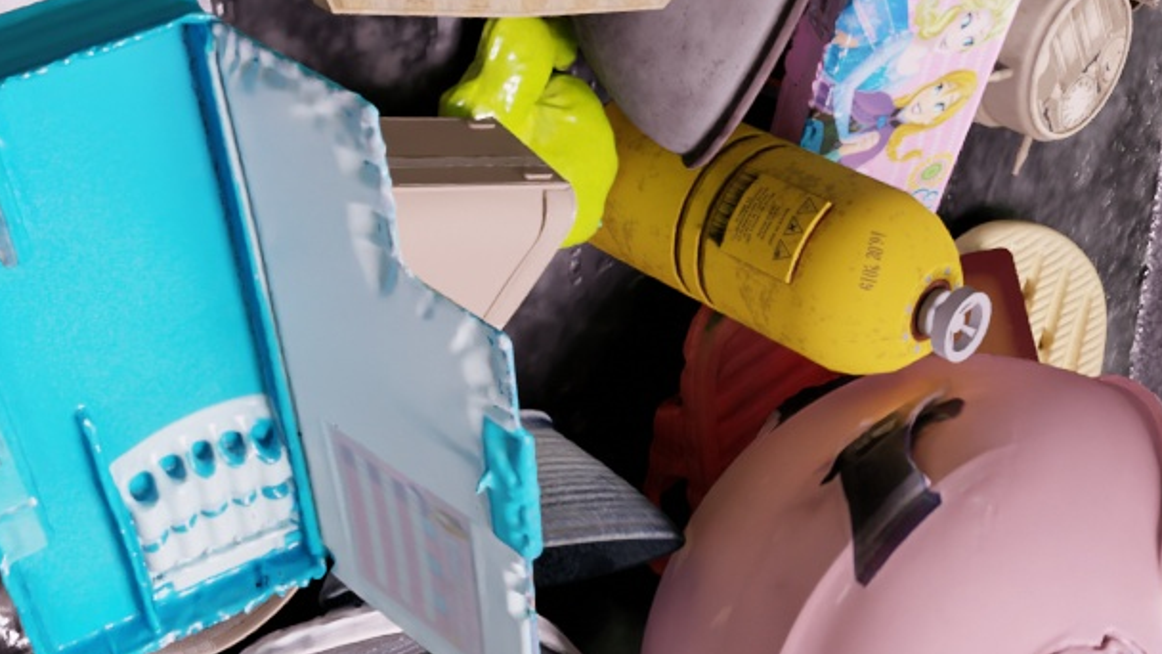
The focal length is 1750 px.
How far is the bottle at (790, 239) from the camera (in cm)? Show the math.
Edges: (614, 173), (986, 333)
Physical span ≈ 15.0 cm
Apparent span = √((986 − 614)² + (333 − 173)²) = 405 px
Depth = focal length × physical span ÷ apparent span = 1750 × 15.0 ÷ 405 = 64.8 cm
